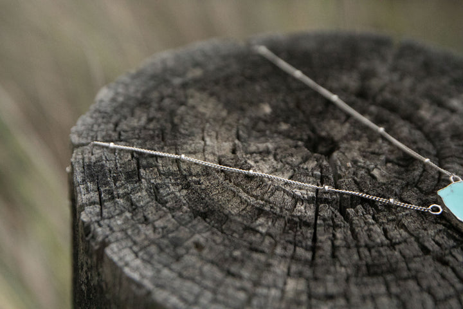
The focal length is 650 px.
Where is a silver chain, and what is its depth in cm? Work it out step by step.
Position in the image: (272, 177)
Edge pixels: (94, 141), (442, 210)
Apparent span = sqrt((442 - 94)^2 + (210 - 141)^2) = 355 px
Physical span: about 10.5 cm
Distance = focal length * physical span / apparent span = 650 * 10.5 / 355 = 19.2 cm
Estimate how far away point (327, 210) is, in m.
0.19
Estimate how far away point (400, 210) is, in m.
0.19
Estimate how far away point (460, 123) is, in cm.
22.3
